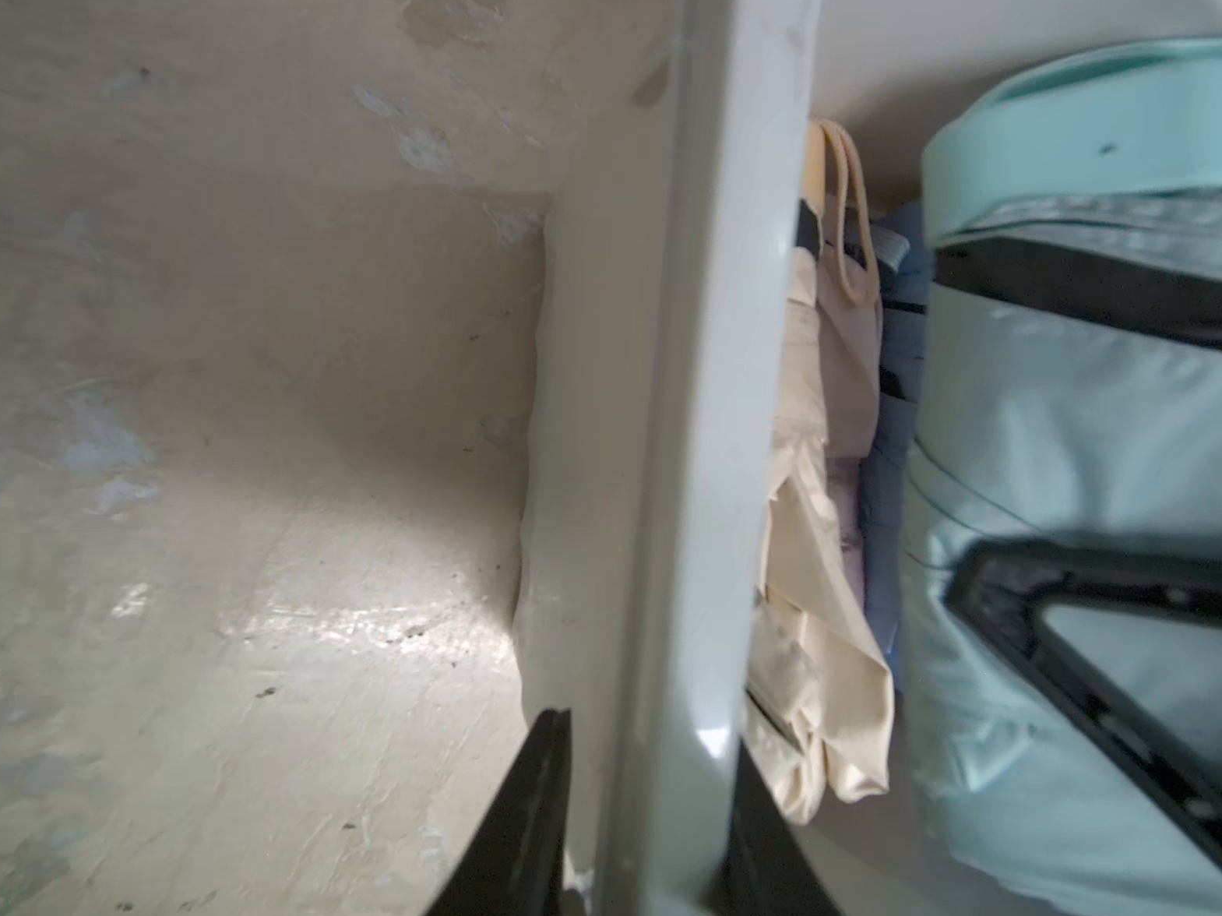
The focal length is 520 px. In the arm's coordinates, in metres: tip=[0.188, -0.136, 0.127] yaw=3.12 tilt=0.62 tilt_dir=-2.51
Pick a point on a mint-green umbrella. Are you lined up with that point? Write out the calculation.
Mint-green umbrella: at (1129, 428)
Going straight down, the gripper lands at: (486, 557)
Error right in the picture ~ 0.082 m
Error up in the picture ~ 0.052 m
Picture right, in the arm's axes = (cos(yaw), sin(yaw)) = (cos(3.12), sin(3.12)) = (-1.000, 0.022)
Picture up, in the arm's axes = (-sin(yaw), cos(yaw)) = (-0.022, -1.000)
Move = error right * picture right + error up * picture up = 0.082 * (-1.000, 0.022) + 0.052 * (-0.022, -1.000) = (-0.083, -0.050) m
Goal = tip + move = (0.188, -0.136) + (-0.083, -0.050) = (0.105, -0.186) m
Length of the move = sqrt((-0.083)**2 + (-0.050)**2) = 0.097 m
Lined up (within 0.02 m)? 0.097 >= 0.02, so no
